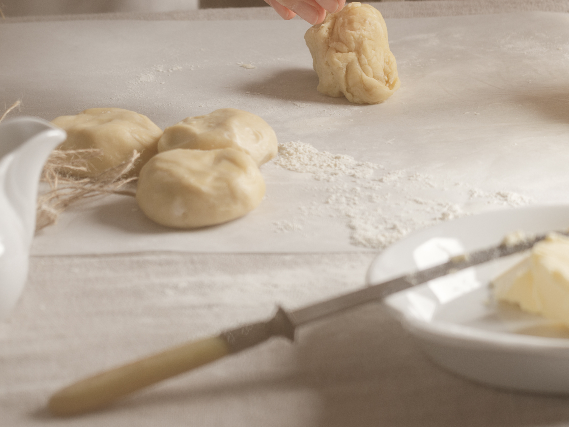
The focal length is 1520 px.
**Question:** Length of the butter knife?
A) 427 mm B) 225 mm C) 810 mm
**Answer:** B)

